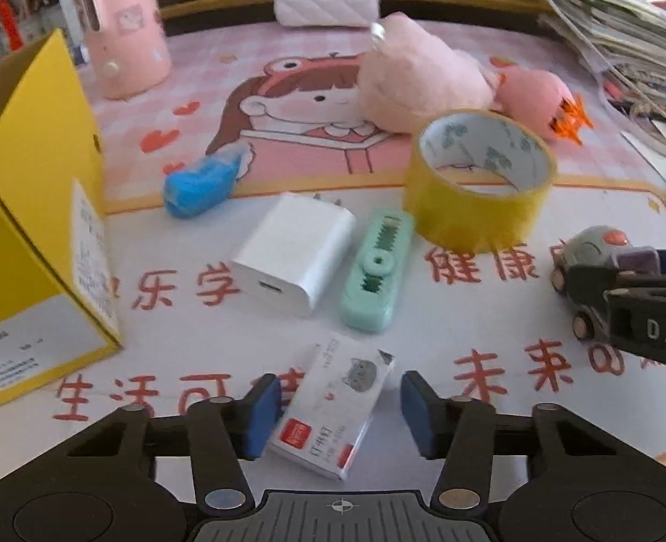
In this image, the depth of the yellow tape roll at (479, 179) is roughly 247 mm.
The distance from the camera to the worktop at (503, 345) is 176 mm.
The open yellow cardboard box at (6, 259) has a depth from the camera of 110 mm.
In the comparison between the white charger plug at (295, 254) and the point at (533, 88), the closer to the camera is the white charger plug at (295, 254).
Along the camera's viewing axis, the mint-green correction tape at (377, 280) is 183 mm out.
The small white staple box at (332, 412) is at a depth of 146 mm.
The z-distance from the camera to the point at (389, 171) is 253 mm.
Looking at the point at (362, 212) and the point at (444, 200), what sits nearer the lens is the point at (444, 200).
